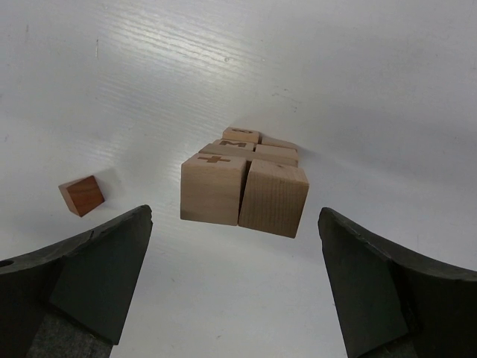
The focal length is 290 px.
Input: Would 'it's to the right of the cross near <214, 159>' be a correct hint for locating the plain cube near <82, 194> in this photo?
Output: No.
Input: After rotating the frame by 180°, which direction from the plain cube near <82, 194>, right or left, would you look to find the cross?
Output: Left.
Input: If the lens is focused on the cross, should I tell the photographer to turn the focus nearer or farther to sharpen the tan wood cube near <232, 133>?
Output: Farther.
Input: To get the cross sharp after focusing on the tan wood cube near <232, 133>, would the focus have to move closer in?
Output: Yes.
